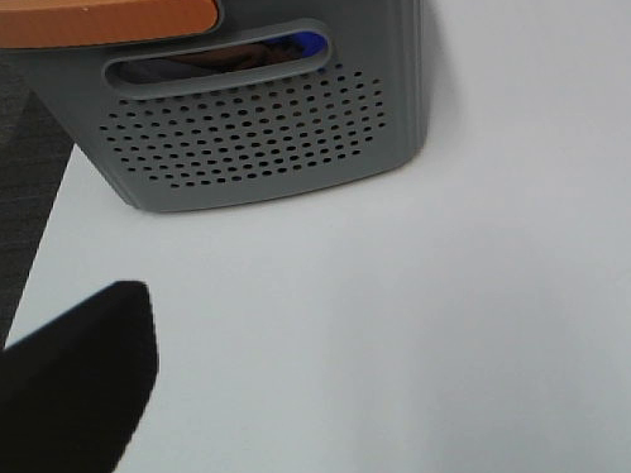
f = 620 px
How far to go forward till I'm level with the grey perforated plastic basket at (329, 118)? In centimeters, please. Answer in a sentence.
Moving straight along its axis, the tool tip reaches the level of the grey perforated plastic basket at (329, 118) after 27.9 centimeters.
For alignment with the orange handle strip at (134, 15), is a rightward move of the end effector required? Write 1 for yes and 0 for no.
0
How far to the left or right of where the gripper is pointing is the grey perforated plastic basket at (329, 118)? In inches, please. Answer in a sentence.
The left-right offset of the grey perforated plastic basket at (329, 118) with respect to the end effector is 1.6 inches left.
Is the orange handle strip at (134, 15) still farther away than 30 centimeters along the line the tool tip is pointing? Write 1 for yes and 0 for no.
0
